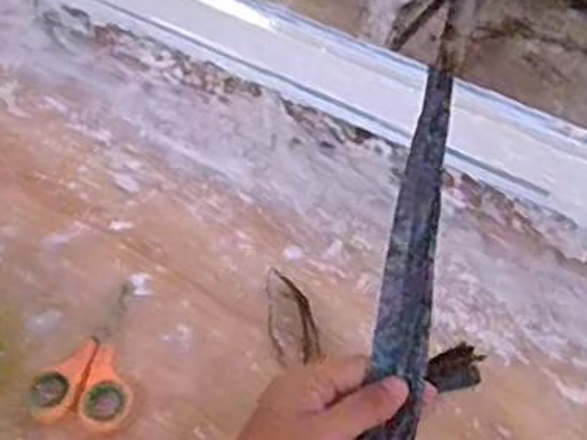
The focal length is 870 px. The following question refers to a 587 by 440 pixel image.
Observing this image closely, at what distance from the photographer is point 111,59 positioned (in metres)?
0.761

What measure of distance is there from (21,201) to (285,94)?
222mm

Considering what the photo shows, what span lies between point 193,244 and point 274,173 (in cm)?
9.0

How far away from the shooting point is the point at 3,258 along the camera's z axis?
58.7 centimetres

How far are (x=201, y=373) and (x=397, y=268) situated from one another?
0.170 meters

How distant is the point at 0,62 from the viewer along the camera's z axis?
31.46 inches

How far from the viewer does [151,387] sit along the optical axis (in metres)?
0.529

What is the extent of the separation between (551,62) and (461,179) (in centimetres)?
210.3

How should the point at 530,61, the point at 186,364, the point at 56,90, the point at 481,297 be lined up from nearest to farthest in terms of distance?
1. the point at 186,364
2. the point at 481,297
3. the point at 56,90
4. the point at 530,61

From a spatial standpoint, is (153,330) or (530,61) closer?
(153,330)

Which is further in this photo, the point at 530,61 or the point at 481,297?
the point at 530,61

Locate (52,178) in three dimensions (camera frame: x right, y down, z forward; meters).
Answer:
(-0.188, -0.032, 0.678)

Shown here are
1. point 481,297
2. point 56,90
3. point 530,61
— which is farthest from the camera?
point 530,61

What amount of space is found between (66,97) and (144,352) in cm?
29.9

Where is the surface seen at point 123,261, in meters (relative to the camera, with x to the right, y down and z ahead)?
(-0.124, 0.032, 0.632)

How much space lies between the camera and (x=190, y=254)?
2.141 feet

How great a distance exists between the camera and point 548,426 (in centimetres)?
53.3

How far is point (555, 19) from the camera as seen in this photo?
8.413 feet

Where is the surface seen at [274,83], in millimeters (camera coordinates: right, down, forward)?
(-16, -109, 710)

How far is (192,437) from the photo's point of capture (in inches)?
19.94

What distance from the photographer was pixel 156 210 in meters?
0.669

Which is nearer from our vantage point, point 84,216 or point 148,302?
point 148,302

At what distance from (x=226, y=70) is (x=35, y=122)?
16.3 centimetres
